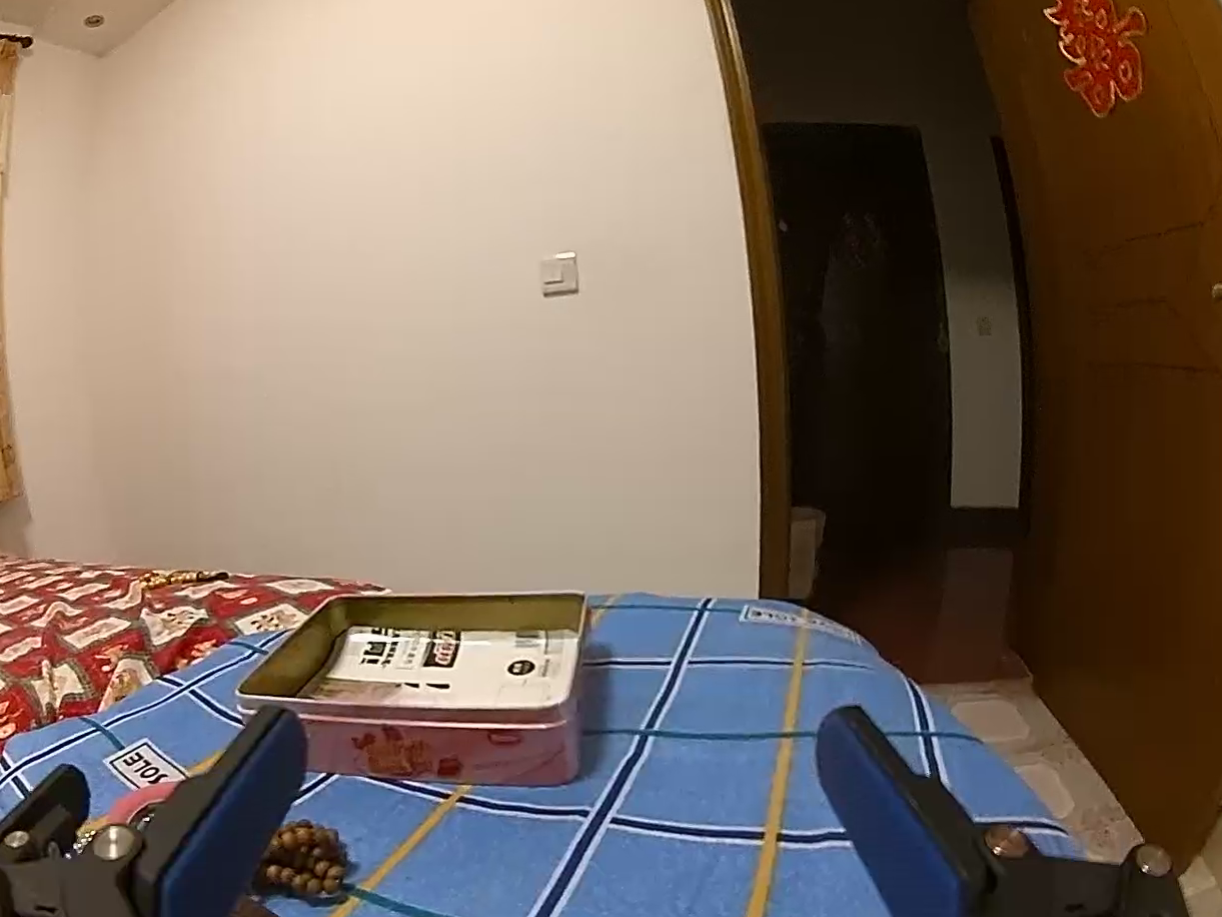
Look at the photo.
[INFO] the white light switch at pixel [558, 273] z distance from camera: 134.7 cm
